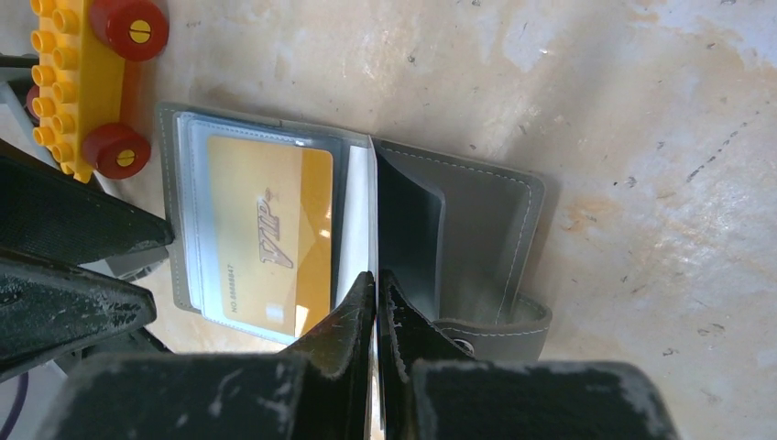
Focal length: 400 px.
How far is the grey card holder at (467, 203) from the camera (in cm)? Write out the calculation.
Real size ≈ 5.3 cm
Edges: (379, 253), (528, 248)
Size in the image = √((528 - 379)² + (253 - 248)²) = 149 px
Depth = focal length · real size / size in the image = 400 · 5.3 / 149 = 14.2 cm
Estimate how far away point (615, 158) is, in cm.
11.4
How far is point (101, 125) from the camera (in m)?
0.195
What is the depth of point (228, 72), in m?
0.171
